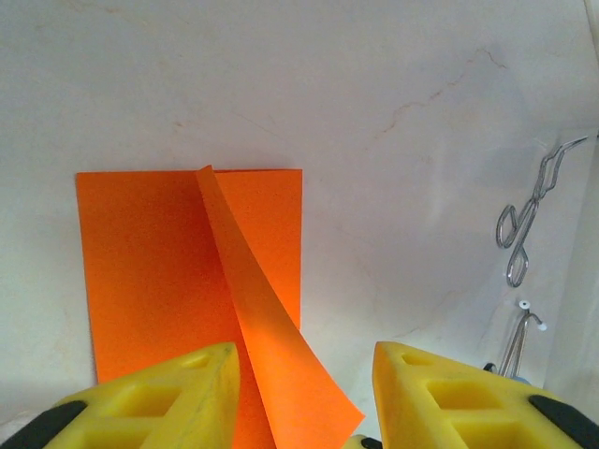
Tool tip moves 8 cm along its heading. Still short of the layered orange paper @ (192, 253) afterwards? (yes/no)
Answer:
No.
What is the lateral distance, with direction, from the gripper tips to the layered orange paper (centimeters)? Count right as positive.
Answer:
-4.6
